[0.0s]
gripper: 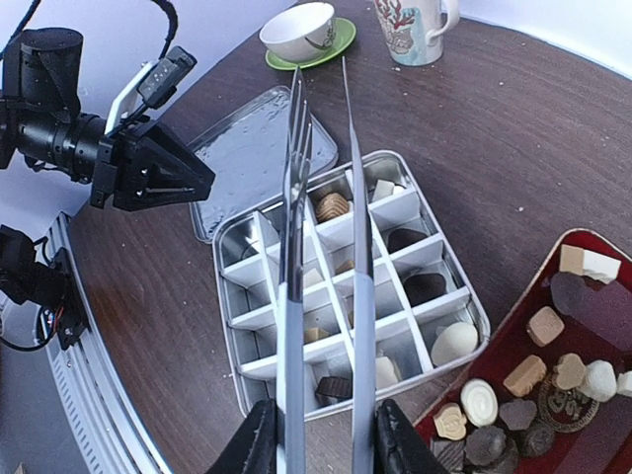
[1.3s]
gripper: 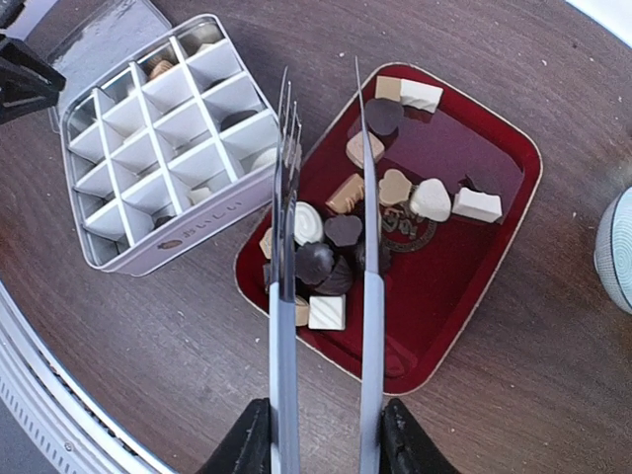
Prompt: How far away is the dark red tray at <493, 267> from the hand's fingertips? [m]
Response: 0.187 m.

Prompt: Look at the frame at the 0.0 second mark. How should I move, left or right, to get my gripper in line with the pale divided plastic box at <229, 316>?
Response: Left.

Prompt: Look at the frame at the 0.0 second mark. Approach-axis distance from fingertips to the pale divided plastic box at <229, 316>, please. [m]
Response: 0.151 m.

